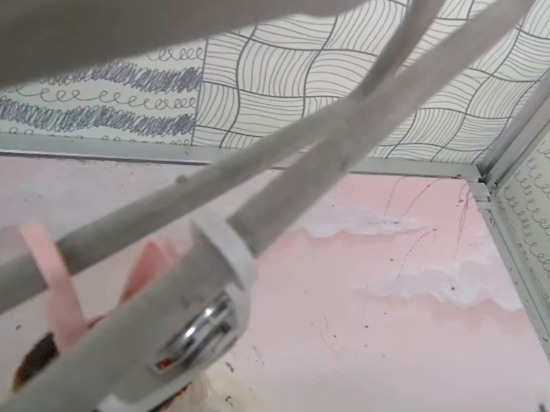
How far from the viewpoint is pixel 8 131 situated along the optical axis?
1.540ft

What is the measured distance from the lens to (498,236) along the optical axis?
538mm

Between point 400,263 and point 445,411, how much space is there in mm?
134

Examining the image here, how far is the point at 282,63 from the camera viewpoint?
1.468ft

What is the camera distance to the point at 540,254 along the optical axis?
555 millimetres

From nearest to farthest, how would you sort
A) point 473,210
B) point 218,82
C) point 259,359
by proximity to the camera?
point 259,359, point 218,82, point 473,210

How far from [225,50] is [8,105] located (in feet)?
0.638

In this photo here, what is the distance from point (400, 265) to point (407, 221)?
57mm

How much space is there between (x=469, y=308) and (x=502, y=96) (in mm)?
240

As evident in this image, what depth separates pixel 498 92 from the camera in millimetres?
517

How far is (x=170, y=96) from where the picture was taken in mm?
462

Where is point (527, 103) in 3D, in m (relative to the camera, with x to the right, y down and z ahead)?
(0.307, -0.117, 0.535)

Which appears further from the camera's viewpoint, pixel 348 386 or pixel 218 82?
pixel 218 82

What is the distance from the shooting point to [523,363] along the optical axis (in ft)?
1.422

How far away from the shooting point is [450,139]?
57.0 centimetres

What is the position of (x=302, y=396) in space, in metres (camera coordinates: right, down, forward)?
(0.024, 0.137, 0.376)

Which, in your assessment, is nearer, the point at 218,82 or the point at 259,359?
the point at 259,359

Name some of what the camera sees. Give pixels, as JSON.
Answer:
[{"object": "white peg", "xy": [240, 270]}]
